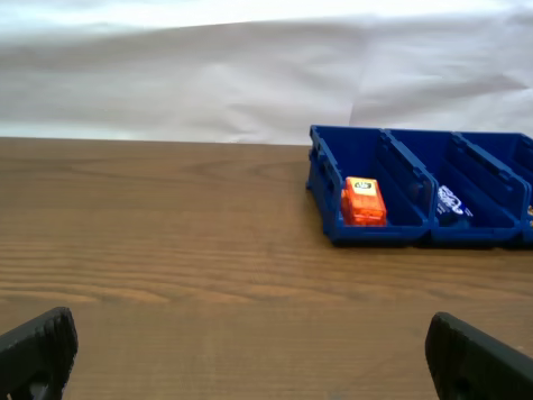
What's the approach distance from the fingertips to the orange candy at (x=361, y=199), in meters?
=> Around 0.291 m forward.
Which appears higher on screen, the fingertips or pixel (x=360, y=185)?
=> In the shot, pixel (x=360, y=185) appears higher than the fingertips.
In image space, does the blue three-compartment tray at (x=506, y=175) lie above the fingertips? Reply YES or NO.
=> YES.
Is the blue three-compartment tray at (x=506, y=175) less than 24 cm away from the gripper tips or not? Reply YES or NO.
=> NO
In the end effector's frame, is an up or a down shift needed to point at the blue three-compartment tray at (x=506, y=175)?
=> Move down.
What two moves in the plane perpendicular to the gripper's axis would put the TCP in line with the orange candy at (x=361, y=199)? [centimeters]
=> Move 11.0 cm to the right and 10.4 cm down.
